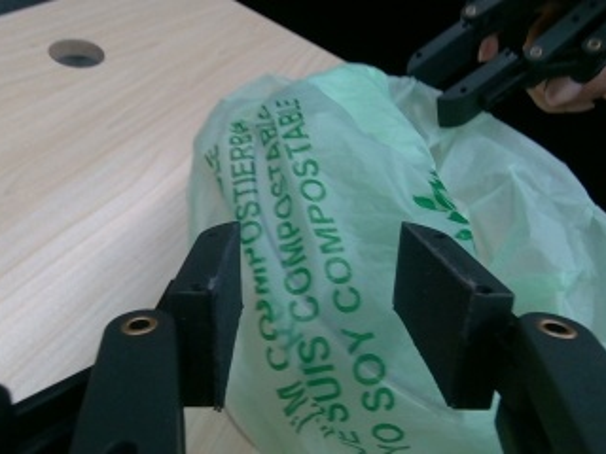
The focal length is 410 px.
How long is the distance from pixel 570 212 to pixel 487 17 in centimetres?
11.6

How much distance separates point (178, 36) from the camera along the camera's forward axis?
1.508 feet

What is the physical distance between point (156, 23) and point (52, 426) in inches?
19.71

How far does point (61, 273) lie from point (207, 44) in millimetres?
325

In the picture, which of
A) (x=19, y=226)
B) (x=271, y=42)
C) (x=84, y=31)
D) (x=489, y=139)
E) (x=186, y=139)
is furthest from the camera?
(x=271, y=42)

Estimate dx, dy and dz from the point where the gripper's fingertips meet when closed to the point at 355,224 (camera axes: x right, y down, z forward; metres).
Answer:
(0.014, -0.009, 0.034)

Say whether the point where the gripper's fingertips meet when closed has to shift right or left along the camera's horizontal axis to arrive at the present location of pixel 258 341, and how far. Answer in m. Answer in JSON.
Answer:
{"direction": "left", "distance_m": 0.020}

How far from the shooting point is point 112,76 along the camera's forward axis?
385 mm

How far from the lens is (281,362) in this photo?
146 mm

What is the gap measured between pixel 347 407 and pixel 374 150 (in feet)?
0.315

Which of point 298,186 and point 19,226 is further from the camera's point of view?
point 19,226

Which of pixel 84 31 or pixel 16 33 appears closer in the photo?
pixel 16 33

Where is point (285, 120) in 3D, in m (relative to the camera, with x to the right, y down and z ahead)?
(-0.008, -0.044, 0.167)

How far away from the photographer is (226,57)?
1.522 feet

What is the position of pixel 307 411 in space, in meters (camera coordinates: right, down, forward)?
(0.002, 0.066, 0.147)

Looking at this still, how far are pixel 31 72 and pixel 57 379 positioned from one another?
0.926 feet

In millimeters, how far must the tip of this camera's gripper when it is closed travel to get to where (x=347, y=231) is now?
34

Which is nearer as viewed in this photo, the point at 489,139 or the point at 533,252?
the point at 533,252

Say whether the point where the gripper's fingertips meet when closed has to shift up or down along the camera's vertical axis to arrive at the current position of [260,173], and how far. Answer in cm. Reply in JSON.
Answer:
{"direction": "up", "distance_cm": 2.9}

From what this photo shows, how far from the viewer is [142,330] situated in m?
0.066

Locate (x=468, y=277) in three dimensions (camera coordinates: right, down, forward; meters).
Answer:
(0.031, 0.009, 0.079)

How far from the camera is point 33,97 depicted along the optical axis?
338 mm

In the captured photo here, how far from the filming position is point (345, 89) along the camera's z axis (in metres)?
0.187

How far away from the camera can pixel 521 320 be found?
0.235 ft

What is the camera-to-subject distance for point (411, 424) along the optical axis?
0.121 m

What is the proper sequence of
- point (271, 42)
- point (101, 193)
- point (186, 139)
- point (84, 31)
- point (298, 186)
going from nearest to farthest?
point (298, 186) < point (101, 193) < point (186, 139) < point (84, 31) < point (271, 42)

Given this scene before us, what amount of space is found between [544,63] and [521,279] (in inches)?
4.14
